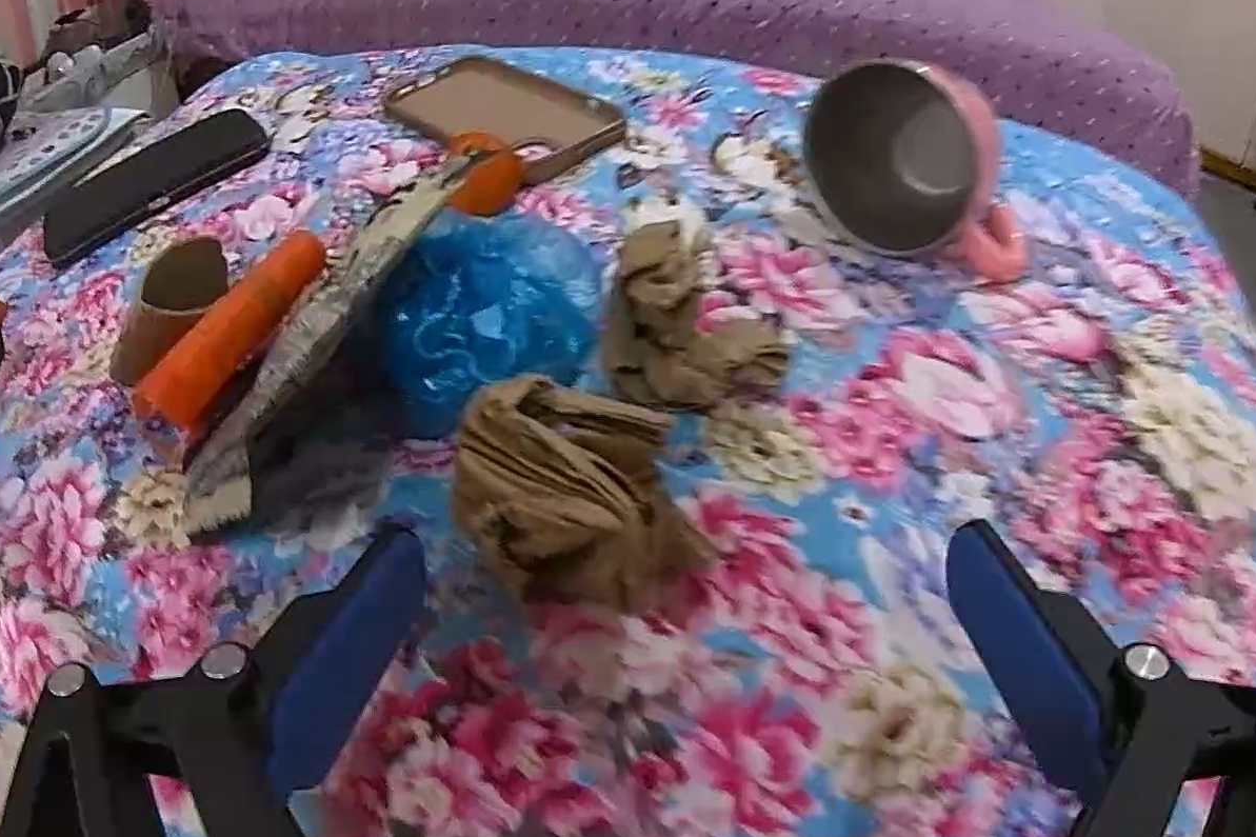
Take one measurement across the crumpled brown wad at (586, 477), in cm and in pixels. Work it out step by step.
Physical span: about 4.2 cm
Opposite edges: (569, 601), (598, 395)
Span in the image = sqrt((598 - 569)^2 + (601 - 395)^2) = 208 px
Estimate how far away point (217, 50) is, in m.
0.984
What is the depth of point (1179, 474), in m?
0.160
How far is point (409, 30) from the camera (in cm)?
91.9
